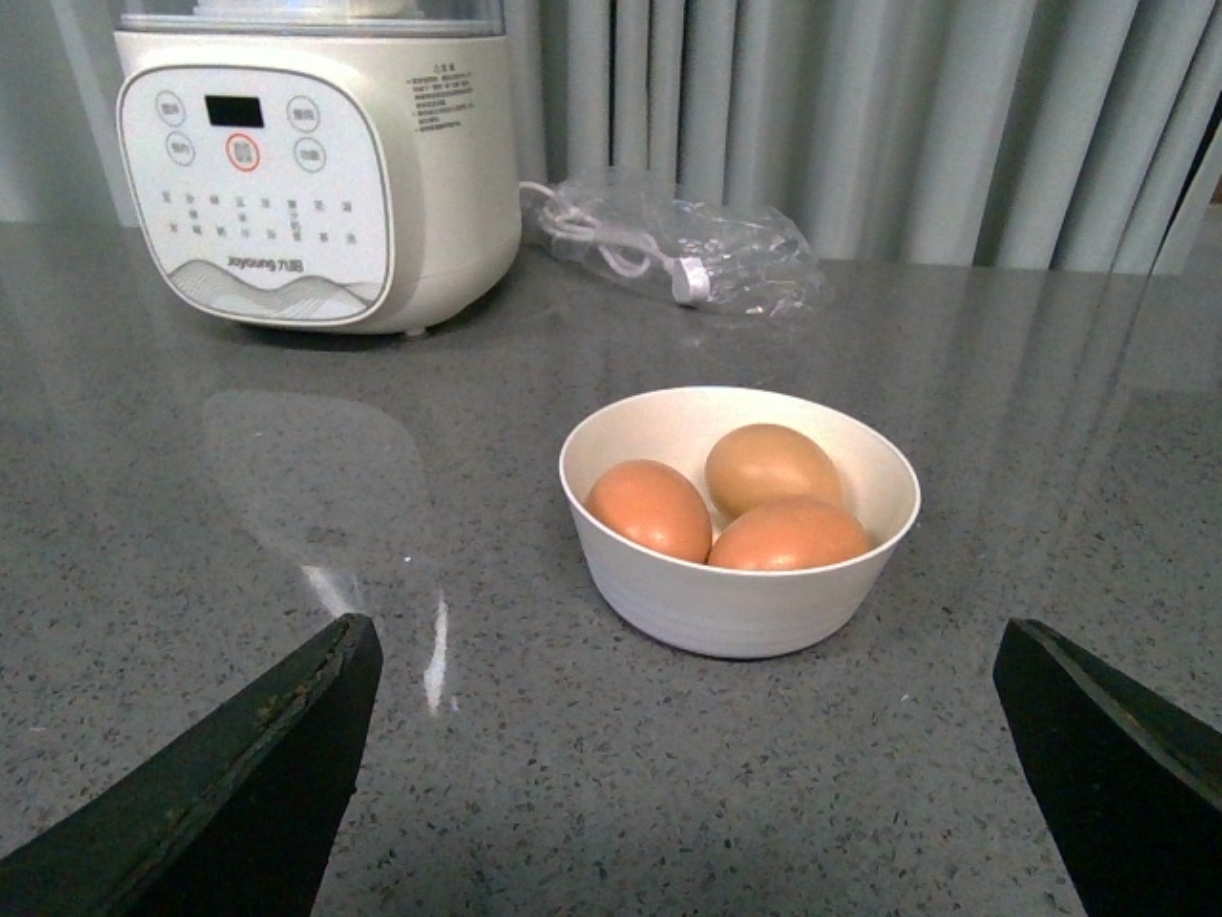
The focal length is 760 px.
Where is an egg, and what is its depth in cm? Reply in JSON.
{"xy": [642, 497], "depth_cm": 24.7}
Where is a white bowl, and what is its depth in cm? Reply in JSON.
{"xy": [694, 606], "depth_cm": 22.0}
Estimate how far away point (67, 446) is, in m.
0.35
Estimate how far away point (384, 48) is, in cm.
37.1
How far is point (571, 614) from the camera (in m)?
0.26
